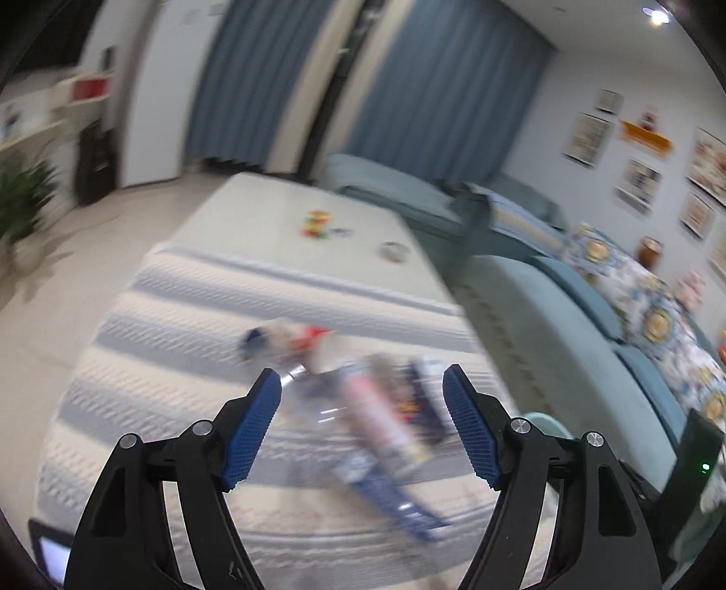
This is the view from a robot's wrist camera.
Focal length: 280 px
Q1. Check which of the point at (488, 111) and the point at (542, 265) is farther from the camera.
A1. the point at (488, 111)

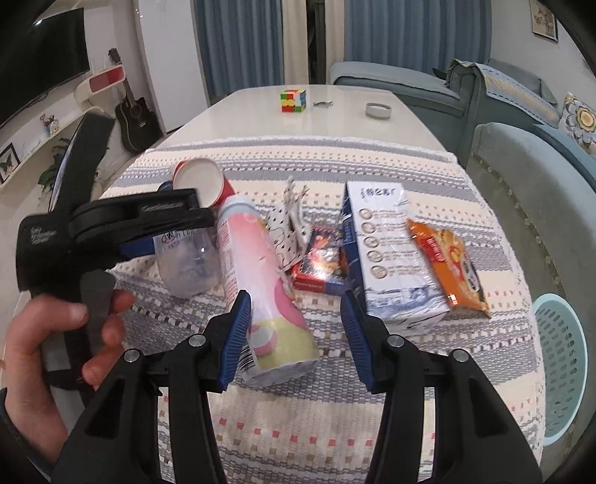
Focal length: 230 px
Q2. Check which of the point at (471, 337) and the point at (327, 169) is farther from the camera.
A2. the point at (327, 169)

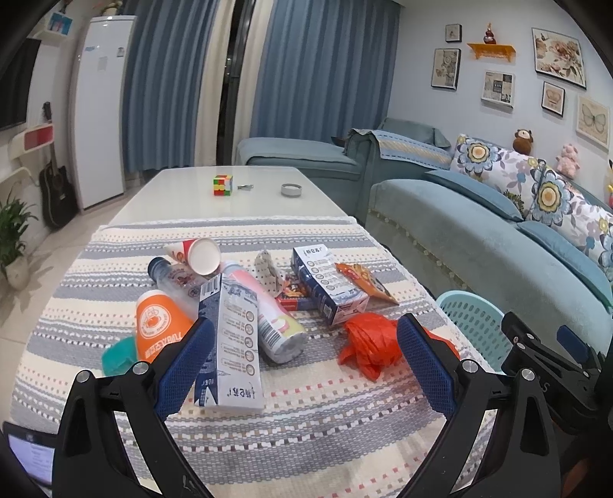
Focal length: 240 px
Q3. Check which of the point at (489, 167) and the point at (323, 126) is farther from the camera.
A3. the point at (323, 126)

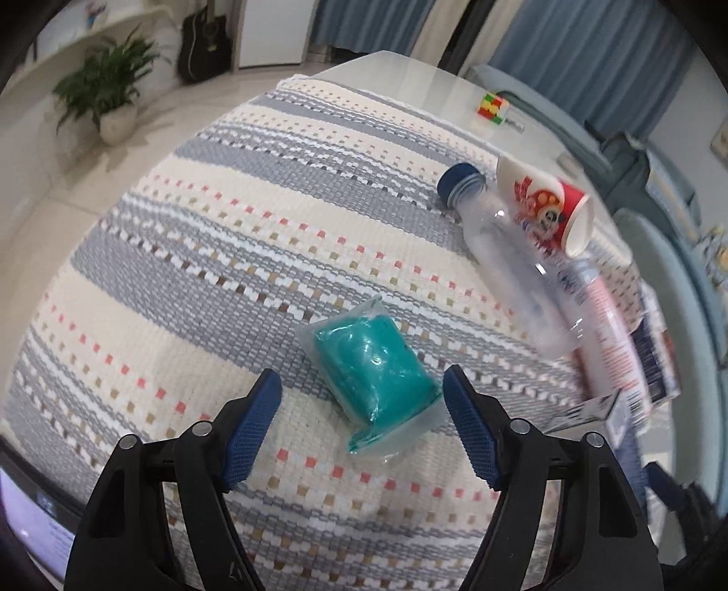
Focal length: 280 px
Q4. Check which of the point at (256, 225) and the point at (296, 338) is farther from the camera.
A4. the point at (256, 225)

